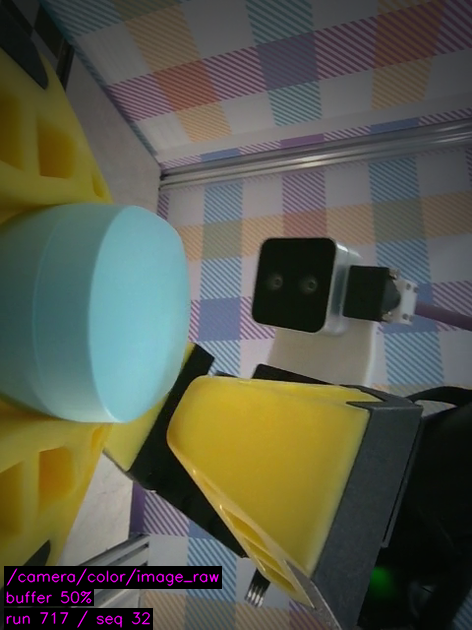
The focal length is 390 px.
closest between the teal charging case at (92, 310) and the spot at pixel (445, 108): The teal charging case at (92, 310).
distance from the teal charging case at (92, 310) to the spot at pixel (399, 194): 0.805 meters.
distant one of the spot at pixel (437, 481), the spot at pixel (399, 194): The spot at pixel (399, 194).
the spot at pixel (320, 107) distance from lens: 0.706 meters.
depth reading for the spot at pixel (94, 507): 0.548 meters.
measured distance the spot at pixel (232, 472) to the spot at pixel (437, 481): 0.137 meters.
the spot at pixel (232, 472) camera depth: 0.078 meters.
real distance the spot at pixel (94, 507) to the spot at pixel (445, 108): 0.886 meters.
